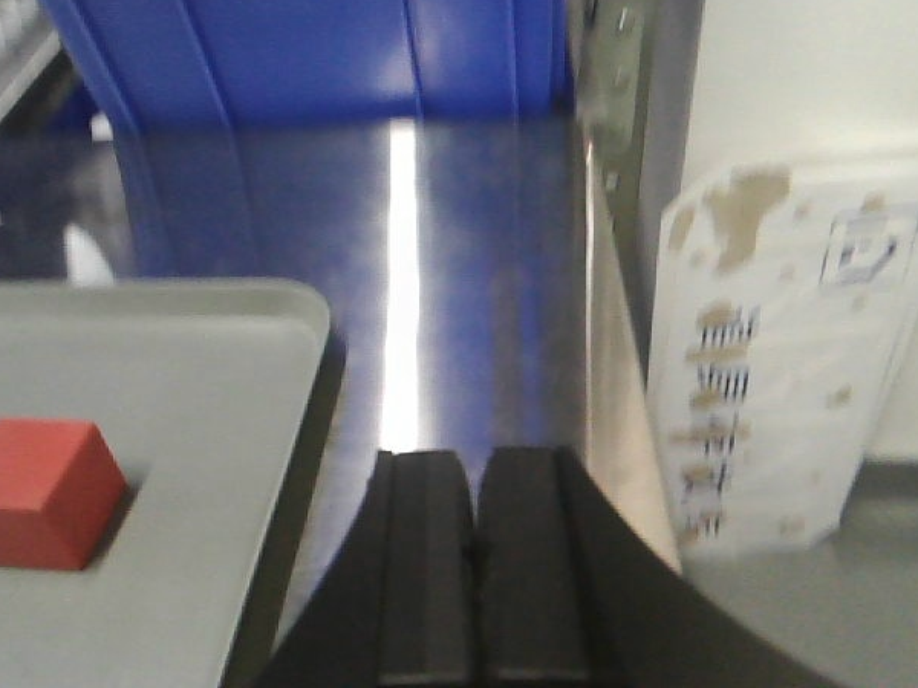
The small bright red cube block at x=54, y=480 lies roughly 0.175m from the fingertips.
The distance from the fingertips to the blue bin at x=179, y=38 is 0.444m.
